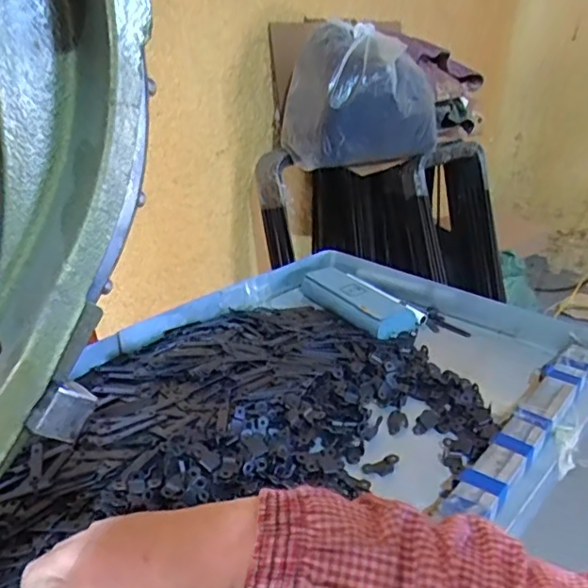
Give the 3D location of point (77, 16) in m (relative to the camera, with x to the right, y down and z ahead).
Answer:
(-0.082, -0.105, 0.216)

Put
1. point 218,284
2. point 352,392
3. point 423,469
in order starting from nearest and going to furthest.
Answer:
point 423,469 → point 352,392 → point 218,284

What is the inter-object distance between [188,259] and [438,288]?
3.128 ft

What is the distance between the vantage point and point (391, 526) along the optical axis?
0.301m

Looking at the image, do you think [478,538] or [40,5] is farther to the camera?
[478,538]

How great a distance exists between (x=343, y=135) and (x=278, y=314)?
0.781 m

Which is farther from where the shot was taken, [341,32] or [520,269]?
[520,269]

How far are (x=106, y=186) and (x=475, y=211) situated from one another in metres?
1.736

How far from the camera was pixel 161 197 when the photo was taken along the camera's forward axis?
56.09 inches

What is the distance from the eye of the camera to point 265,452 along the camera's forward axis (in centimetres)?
46.2

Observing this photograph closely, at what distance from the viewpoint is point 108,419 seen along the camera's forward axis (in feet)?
1.647

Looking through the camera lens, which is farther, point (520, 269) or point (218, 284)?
point (520, 269)

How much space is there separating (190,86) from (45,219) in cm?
122.7

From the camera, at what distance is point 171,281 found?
1.544 meters

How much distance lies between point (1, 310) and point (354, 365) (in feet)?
1.361

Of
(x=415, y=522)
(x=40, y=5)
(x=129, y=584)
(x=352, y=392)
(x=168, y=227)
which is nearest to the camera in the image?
(x=40, y=5)

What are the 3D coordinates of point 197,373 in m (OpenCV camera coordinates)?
(-0.094, 0.078, 0.558)

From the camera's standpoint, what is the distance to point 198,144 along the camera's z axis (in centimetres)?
145.6

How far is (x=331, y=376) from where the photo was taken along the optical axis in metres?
0.571

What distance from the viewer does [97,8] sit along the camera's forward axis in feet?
0.680

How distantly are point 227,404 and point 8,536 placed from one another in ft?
0.654

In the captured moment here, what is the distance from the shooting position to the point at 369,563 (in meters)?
0.288

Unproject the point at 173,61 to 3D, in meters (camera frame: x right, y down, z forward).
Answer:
(-0.273, -0.527, 1.297)
